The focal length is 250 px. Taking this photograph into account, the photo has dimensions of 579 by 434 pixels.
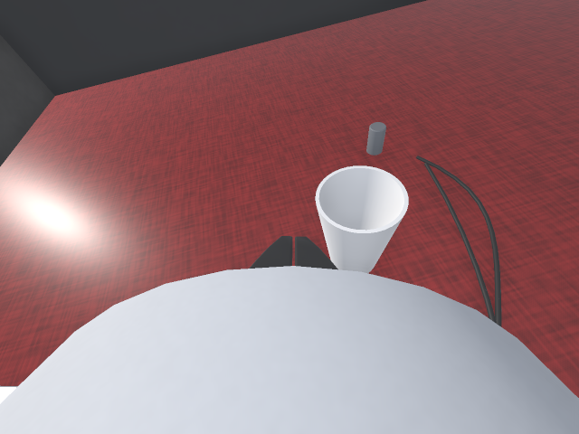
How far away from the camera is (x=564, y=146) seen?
32.4 centimetres

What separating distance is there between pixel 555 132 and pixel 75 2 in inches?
38.11

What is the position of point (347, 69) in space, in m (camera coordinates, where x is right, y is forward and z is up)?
(0.128, 0.543, 0.324)

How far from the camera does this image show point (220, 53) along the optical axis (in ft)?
2.341

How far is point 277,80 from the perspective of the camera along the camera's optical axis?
56.0cm

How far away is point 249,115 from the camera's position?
48.5 centimetres

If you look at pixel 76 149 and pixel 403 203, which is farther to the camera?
pixel 76 149

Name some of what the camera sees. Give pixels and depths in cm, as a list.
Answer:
- cylinder (375, 138): 34.2 cm
- cup (359, 209): 24.9 cm

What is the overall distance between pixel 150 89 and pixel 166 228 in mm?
488

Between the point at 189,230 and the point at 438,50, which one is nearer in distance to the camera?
the point at 189,230

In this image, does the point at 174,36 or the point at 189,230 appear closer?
the point at 189,230

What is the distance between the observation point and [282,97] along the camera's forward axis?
0.509 metres

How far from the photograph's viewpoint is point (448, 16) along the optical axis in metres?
0.639

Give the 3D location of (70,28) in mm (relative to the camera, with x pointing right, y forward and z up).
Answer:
(-534, 603, 459)

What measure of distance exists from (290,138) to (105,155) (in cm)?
35.5

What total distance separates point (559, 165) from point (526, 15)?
0.532 m

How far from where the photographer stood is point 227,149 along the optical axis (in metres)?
0.426

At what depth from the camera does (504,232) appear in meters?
0.264
